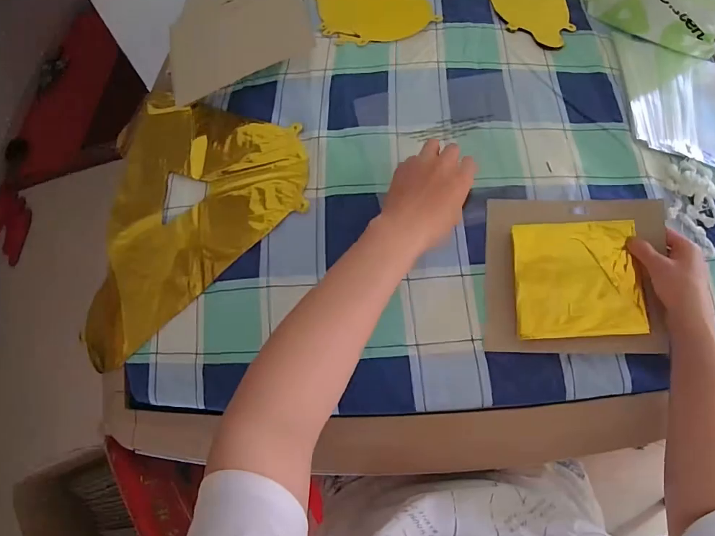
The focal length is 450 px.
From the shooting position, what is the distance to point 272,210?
1.587ft

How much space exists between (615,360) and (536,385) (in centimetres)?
8.9

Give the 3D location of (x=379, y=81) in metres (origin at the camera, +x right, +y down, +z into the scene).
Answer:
(0.017, -0.231, 0.520)

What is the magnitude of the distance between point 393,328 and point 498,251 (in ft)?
0.437

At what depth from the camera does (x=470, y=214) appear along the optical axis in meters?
0.459

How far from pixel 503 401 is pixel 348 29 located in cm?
51.7

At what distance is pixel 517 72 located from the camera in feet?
1.670

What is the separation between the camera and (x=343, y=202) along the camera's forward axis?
0.483m

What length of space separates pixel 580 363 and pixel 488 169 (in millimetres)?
233

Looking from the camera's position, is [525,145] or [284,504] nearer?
[284,504]

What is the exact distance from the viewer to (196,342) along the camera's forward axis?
1.501 feet

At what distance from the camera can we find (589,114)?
1.546 feet

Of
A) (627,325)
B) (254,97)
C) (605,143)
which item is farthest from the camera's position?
(254,97)

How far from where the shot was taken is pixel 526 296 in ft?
1.314

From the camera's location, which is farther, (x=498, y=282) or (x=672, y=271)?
(x=498, y=282)

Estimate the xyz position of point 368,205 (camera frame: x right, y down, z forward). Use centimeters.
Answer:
(1.1, -6.7, 48.1)

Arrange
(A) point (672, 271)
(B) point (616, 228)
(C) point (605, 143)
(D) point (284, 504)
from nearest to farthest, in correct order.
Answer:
1. (D) point (284, 504)
2. (A) point (672, 271)
3. (B) point (616, 228)
4. (C) point (605, 143)

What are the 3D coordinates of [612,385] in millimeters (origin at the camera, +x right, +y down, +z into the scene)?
(247, 118, 375)

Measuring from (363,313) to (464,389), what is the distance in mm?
128

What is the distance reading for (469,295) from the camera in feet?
1.414

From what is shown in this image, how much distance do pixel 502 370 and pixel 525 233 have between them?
0.140 m

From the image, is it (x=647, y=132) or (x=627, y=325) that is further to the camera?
(x=647, y=132)

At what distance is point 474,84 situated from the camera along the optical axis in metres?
0.511
